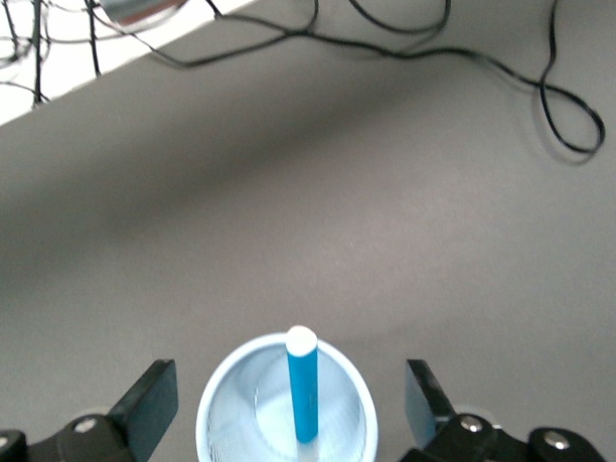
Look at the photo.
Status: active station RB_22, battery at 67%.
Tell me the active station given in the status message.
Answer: RB_22
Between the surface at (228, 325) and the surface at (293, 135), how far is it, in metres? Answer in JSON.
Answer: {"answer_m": 0.177}
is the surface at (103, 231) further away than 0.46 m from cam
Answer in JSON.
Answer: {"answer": false}
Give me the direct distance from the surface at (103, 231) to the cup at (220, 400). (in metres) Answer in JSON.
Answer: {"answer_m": 0.222}
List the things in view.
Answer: A white cup-like container, a blue stick with a white end, black cables, two black gripper fingers and part of an object at the top left edge are in view on a grey surface.
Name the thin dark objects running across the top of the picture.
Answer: black cables
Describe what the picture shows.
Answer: A blue cylindrical stick with a white end stands in a round white container between two black gripper fingers, over a grey surface with black cables along the top.
